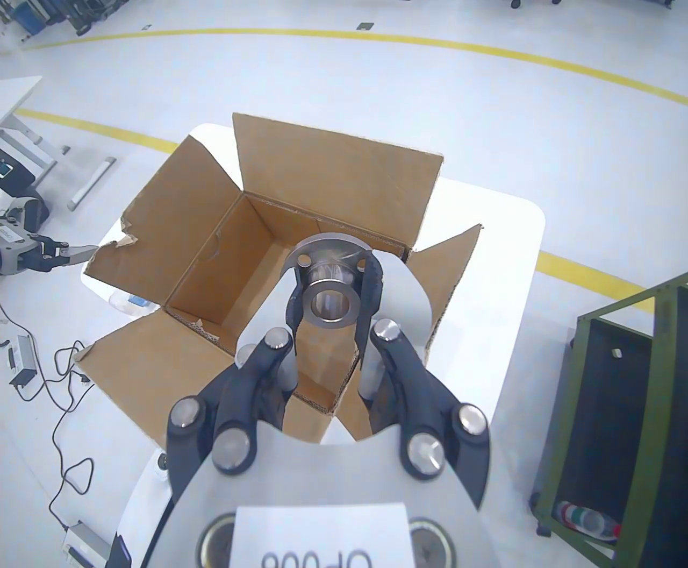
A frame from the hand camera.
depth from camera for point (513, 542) About 74.3 cm.
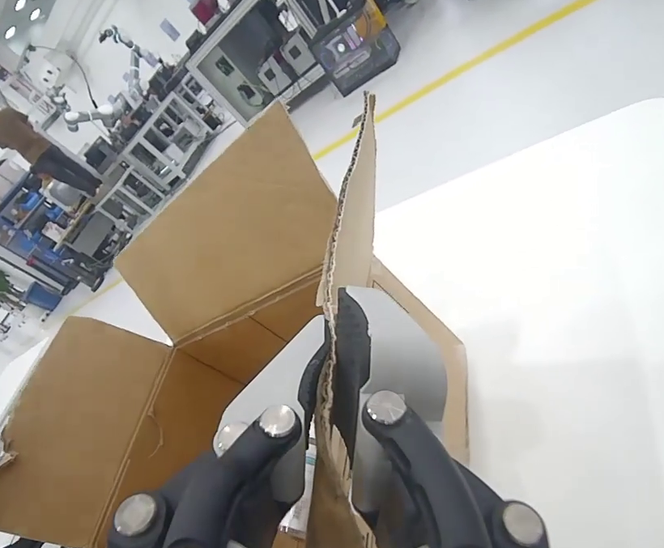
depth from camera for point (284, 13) About 318.2 cm.
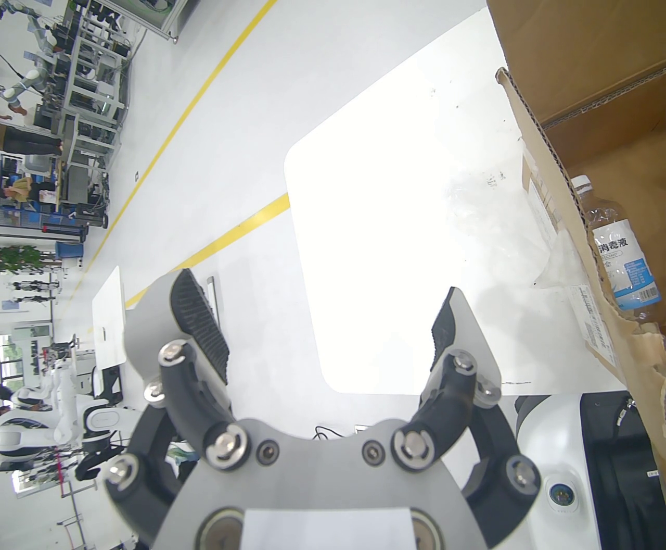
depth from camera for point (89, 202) About 393.1 cm.
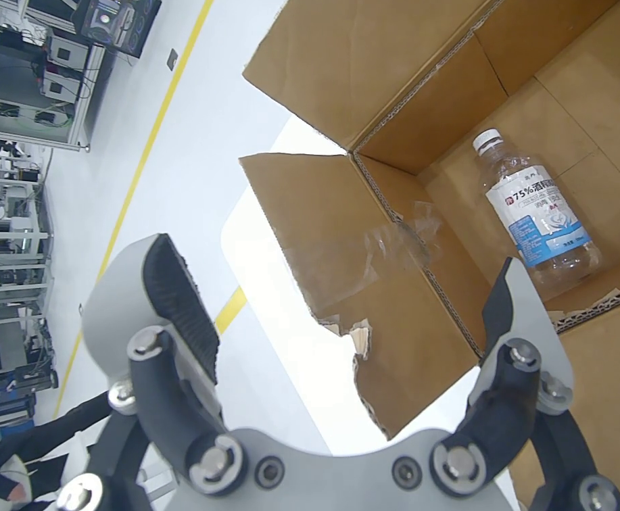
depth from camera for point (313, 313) About 21.8 cm.
